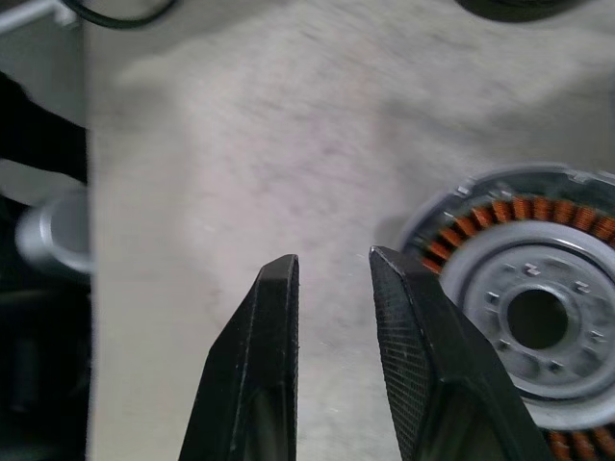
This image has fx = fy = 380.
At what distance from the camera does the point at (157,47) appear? 20.1cm
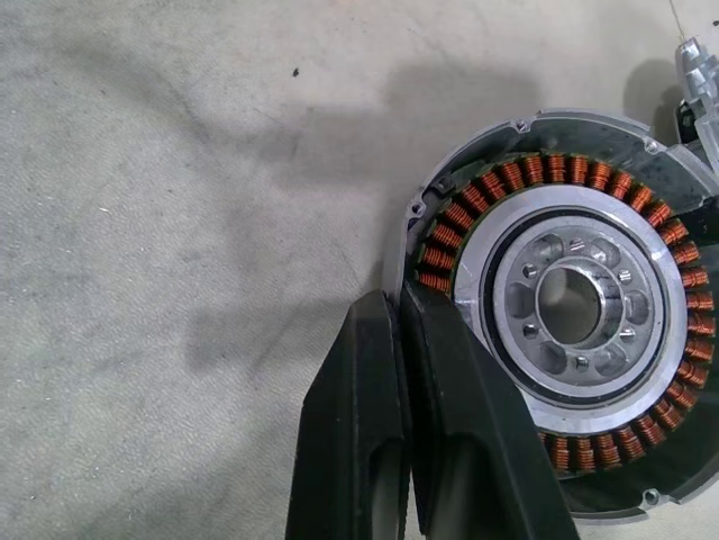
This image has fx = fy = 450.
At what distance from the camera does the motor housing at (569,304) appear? 11.3cm
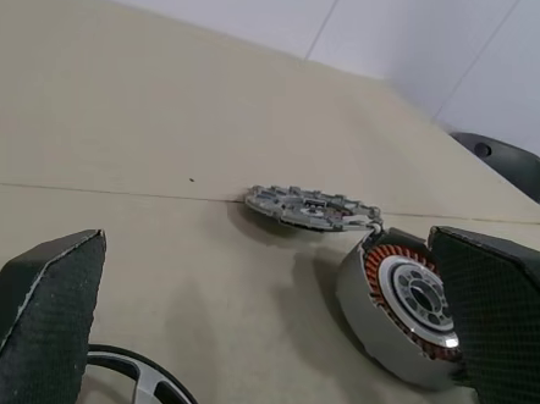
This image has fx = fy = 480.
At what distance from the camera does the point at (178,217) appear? 27.0cm
